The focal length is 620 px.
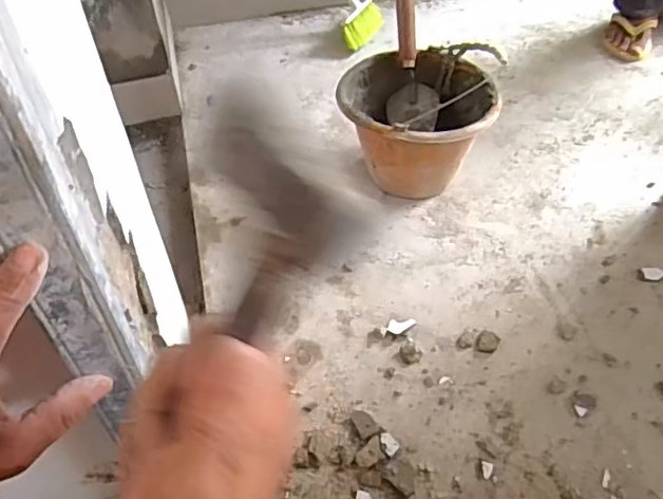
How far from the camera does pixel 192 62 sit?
1.350 m

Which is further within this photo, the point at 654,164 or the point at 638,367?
the point at 654,164

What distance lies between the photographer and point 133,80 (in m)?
1.131

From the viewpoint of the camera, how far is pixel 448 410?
810 millimetres

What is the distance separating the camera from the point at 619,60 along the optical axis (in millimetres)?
1263

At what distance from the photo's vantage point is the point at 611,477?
737mm

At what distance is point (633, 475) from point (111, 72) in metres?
1.010

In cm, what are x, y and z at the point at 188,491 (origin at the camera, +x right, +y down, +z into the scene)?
(-5.1, 8.7, 22.4)

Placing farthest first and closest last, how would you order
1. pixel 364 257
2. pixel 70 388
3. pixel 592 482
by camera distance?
1. pixel 364 257
2. pixel 592 482
3. pixel 70 388

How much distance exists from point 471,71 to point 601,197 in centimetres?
29.7

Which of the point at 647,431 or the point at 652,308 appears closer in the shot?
the point at 647,431

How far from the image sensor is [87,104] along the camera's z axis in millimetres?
403

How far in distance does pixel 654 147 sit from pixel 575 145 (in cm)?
13.0

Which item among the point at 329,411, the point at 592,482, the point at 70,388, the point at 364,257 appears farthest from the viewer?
the point at 364,257

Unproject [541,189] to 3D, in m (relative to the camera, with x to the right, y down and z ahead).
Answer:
(0.353, -0.100, 1.049)

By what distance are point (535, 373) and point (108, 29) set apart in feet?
2.879

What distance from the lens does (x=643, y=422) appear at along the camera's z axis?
0.777m

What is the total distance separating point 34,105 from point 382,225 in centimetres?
80.5

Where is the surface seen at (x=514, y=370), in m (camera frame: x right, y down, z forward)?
(0.247, 0.163, 0.841)

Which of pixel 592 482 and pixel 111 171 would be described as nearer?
pixel 111 171

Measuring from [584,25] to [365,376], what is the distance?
0.927 m

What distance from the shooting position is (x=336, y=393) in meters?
0.832

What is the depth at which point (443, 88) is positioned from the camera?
1033mm
